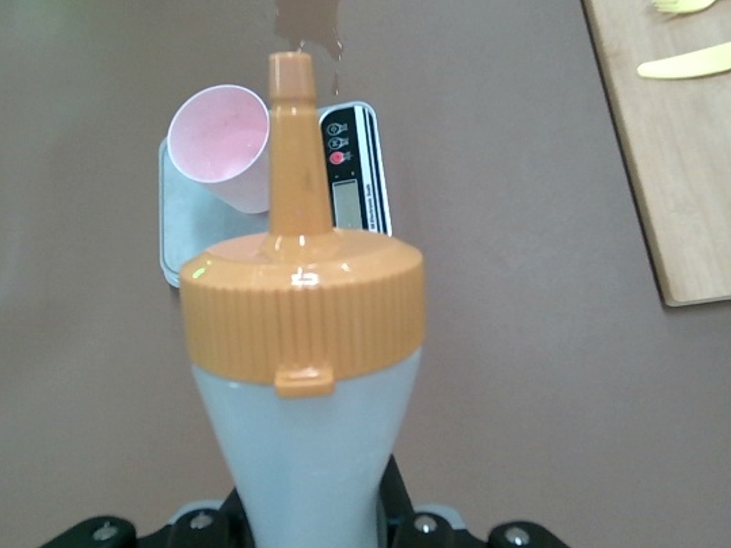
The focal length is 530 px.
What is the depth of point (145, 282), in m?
0.485
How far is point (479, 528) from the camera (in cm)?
38.6
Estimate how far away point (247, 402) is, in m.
0.092
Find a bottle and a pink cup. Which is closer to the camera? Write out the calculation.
Bottle: at (304, 309), depth ≈ 8.5 cm
Pink cup: at (220, 129), depth ≈ 37.8 cm
Depths: 8.5 < 37.8
Closer: bottle
